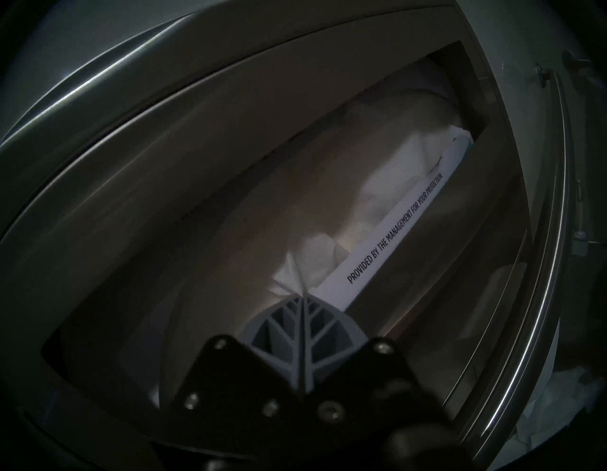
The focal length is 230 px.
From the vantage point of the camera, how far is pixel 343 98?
100 mm

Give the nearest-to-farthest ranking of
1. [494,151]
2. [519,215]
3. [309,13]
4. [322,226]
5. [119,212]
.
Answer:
1. [119,212]
2. [309,13]
3. [322,226]
4. [494,151]
5. [519,215]

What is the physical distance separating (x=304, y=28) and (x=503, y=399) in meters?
0.220

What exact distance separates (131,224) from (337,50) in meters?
0.111

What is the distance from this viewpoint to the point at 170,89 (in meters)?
0.065

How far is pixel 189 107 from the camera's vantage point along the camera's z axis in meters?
0.069

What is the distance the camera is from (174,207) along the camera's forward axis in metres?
0.070

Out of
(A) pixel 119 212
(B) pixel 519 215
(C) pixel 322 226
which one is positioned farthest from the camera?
(B) pixel 519 215

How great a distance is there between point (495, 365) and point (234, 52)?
0.215m

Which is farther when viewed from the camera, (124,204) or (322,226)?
(322,226)

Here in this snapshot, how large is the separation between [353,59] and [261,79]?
0.052m

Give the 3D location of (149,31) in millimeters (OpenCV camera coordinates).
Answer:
(-52, -69, 59)

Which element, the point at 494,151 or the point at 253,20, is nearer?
the point at 253,20

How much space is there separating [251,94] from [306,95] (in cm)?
2.4

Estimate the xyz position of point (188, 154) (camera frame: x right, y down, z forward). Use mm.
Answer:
(-37, -26, 71)

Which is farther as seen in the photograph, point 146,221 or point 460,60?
point 460,60

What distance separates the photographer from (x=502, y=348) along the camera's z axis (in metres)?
0.127

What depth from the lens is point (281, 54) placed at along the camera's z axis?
8.3 centimetres

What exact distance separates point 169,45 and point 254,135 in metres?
0.042

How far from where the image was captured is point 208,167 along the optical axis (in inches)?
2.92

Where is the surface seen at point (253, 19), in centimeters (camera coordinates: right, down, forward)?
(-1.9, -8.4, 7.5)

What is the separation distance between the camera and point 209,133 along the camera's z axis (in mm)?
73

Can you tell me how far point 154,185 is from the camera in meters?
0.066
